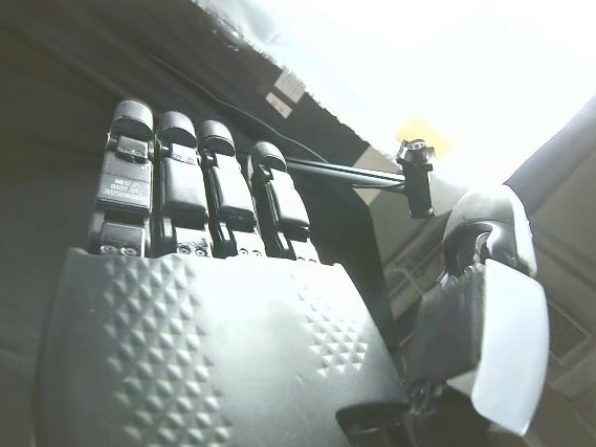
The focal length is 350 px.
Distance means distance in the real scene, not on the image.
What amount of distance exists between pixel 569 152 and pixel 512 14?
1.741 m

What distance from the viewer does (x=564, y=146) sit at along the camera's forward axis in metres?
1.859

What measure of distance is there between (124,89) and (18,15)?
17.9cm

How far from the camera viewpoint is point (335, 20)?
0.512 m

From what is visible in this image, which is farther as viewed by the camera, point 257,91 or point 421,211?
point 257,91

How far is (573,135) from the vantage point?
184.1 centimetres

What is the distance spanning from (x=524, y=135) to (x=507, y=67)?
0.458 ft

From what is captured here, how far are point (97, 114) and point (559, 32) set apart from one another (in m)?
0.784

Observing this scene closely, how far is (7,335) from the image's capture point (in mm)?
407

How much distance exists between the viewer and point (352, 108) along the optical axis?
0.572 m

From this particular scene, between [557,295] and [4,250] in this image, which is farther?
[557,295]

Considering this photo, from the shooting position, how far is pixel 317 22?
1.681 feet

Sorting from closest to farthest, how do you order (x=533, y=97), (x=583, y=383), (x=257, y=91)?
(x=533, y=97) → (x=257, y=91) → (x=583, y=383)

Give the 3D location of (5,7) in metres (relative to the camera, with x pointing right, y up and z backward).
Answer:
(-0.460, 0.340, -0.567)

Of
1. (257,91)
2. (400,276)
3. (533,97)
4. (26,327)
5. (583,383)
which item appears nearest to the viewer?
(26,327)

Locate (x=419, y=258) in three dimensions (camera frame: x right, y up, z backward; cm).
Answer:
(95.2, -27.1, -268.0)

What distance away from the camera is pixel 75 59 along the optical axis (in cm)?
61.2

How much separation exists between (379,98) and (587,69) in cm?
38.8

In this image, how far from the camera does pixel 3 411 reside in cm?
36.9

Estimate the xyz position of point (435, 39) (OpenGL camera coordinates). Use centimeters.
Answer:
(21.0, 28.2, -53.2)

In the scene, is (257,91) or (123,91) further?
(257,91)

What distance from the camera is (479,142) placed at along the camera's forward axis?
0.629 metres

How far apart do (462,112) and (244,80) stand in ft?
1.955
